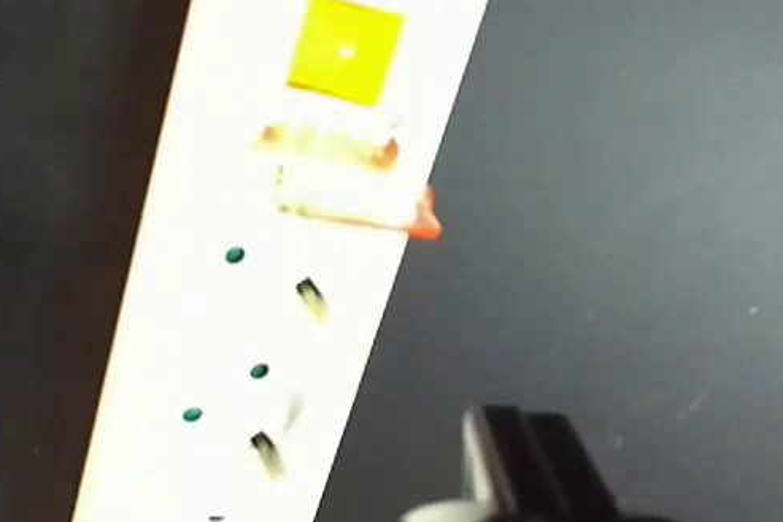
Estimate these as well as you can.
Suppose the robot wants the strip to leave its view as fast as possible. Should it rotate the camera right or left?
right
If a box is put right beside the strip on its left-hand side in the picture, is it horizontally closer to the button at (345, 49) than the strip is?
no
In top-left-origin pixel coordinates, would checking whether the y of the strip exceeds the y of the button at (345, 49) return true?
yes
